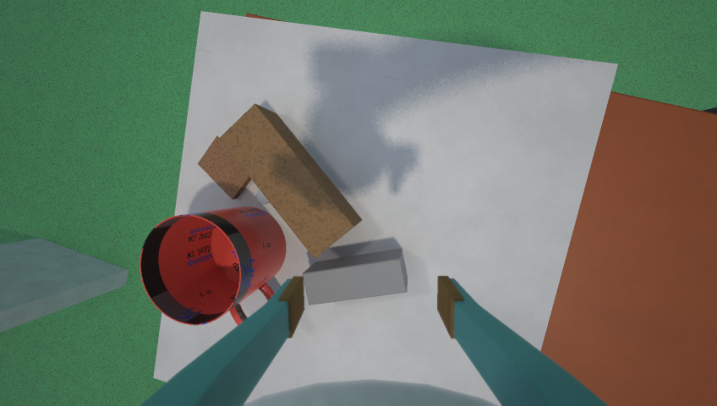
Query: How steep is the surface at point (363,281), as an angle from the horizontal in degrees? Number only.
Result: 0
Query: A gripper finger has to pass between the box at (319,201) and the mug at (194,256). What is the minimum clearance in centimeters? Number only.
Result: 2.6
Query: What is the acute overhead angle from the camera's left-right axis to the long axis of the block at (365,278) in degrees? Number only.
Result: 11
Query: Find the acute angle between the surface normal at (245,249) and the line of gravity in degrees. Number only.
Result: 89
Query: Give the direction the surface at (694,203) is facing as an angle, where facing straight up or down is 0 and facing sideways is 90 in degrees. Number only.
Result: 0
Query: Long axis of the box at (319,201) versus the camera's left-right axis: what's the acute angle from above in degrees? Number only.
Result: 50
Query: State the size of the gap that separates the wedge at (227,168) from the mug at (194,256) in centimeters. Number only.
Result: 0.9
